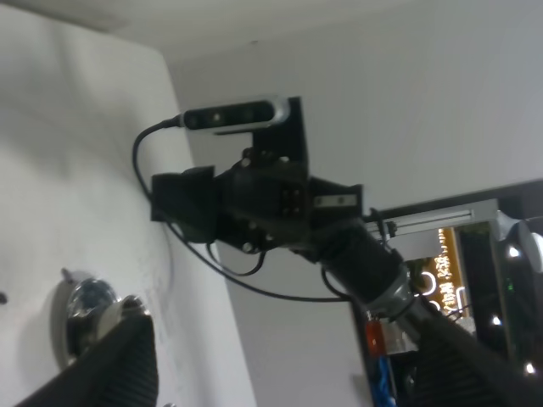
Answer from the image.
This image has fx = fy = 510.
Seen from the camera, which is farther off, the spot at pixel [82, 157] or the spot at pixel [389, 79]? the spot at pixel [389, 79]
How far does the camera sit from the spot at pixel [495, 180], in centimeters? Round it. about 72 cm
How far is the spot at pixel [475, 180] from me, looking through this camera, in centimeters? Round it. about 72 cm
